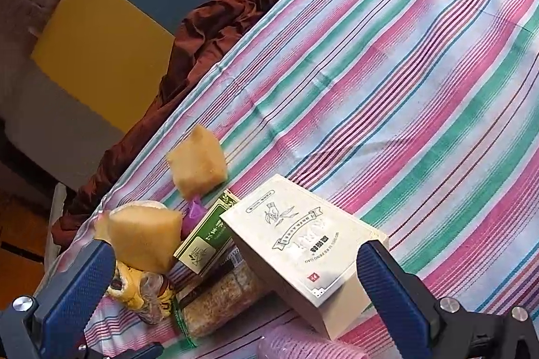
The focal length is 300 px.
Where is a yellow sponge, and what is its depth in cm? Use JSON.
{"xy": [197, 159], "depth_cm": 30.9}
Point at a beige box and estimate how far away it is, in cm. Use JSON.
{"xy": [301, 244], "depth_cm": 15.0}
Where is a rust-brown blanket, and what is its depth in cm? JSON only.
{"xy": [216, 26], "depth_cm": 54.5}
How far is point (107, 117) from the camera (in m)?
1.05
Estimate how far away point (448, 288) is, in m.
0.12
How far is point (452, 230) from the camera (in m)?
0.14
